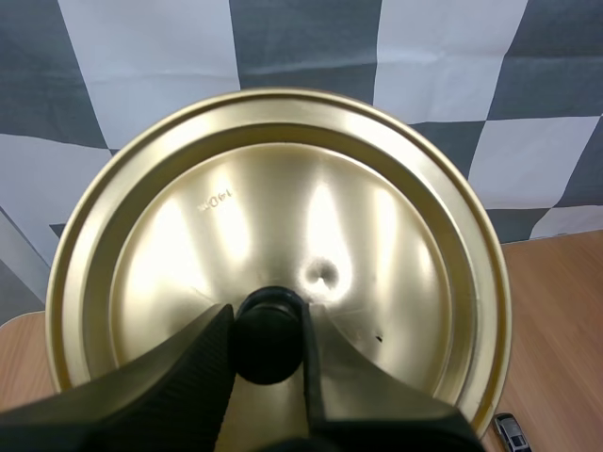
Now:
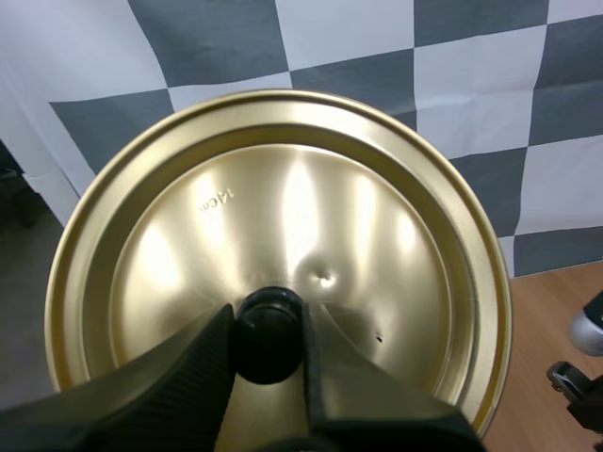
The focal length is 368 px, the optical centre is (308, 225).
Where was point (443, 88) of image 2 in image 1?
[410, 41]
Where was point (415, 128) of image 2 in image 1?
[372, 84]
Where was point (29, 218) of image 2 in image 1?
out of view
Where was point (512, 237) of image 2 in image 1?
hidden
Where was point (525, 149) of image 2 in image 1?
[483, 122]
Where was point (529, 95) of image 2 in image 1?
[498, 63]
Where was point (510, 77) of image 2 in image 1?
[483, 39]
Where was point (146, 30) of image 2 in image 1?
out of view
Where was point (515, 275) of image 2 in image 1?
hidden
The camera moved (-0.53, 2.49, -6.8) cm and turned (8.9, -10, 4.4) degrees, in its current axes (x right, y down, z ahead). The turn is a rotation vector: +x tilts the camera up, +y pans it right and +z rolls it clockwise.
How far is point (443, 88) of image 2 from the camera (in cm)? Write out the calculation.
Same point in image 1: (410, 41)
Lens distortion: small
Corrected for the turn = (410, 41) rotated by (-8.9, 10, -4.4) degrees = (461, 90)
Parallax in x = 461 − 443 = 18 px
Pixels from centre = 461 − 308 = 153 px
Depth = (focal length × move right − pixels from centre × move ahead) ÷ parallax = (368 × (-0.53) − 153 × (-6.8)) ÷ 18 = (-195.04 − (-1040.4)) ÷ 18 = 845.36 ÷ 18 = 47.0 cm
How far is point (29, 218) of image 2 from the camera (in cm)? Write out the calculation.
Same point in image 1: out of view, so can't triangulate
Depth by eye ≈ 255.5 cm
